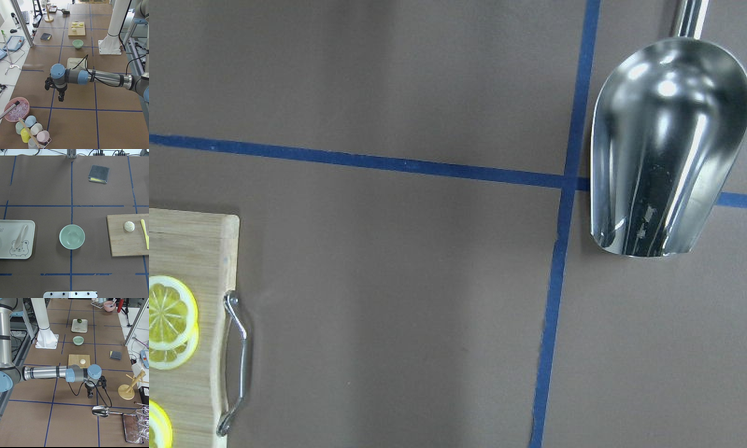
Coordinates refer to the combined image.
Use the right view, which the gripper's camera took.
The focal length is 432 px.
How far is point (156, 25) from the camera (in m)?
0.36
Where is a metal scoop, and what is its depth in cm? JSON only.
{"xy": [658, 158], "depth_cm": 29.6}
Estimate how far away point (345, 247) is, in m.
0.35
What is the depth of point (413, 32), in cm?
33.7
